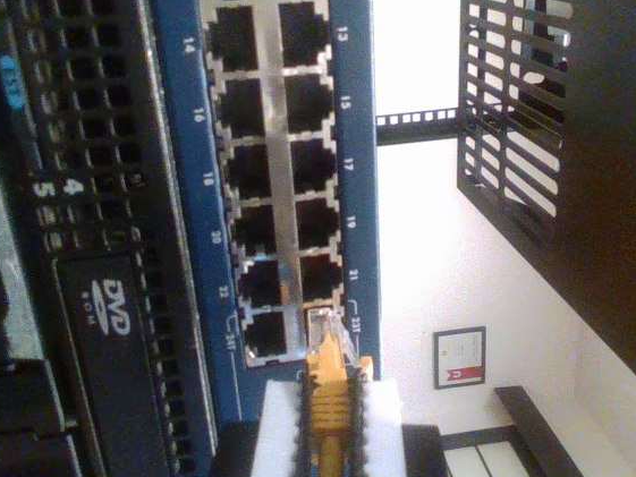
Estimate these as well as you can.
**Question:** Tell me the distance from the viewpoint to pixel (248, 359).
Options: 180.0 cm | 37.5 cm | 82.1 cm | 17.1 cm
**Answer:** 17.1 cm

**Question:** How long would a straight line from pixel (248, 359) to pixel (307, 0) be?
Options: 38.9 cm | 8.5 cm | 4.0 cm | 18.2 cm
**Answer:** 8.5 cm

**Question:** Report the depth value at pixel (583, 91).
Options: 76.3 cm | 17.7 cm | 8.6 cm | 36.8 cm
**Answer:** 36.8 cm

**Question:** Which is at a greater distance from the camera, pixel (448, 330) or pixel (392, 39)?
Options: pixel (392, 39) | pixel (448, 330)
**Answer:** pixel (448, 330)

**Question:** What's the distance to pixel (543, 294) from the camera position?
Options: 435.0 cm | 932.2 cm | 94.7 cm | 203.0 cm
**Answer:** 435.0 cm

**Question:** the depth at pixel (307, 0)?
Options: 27.4 cm | 13.9 cm | 7.1 cm | 3.6 cm
**Answer:** 13.9 cm

**Question:** From where this photo was taken, how far away is pixel (264, 332)?
Options: 30.4 cm | 54.3 cm | 17.0 cm
**Answer:** 17.0 cm

**Question:** How far is it from pixel (448, 330) over to pixel (264, 332)?
Options: 621.7 cm | 435.8 cm
**Answer:** 435.8 cm

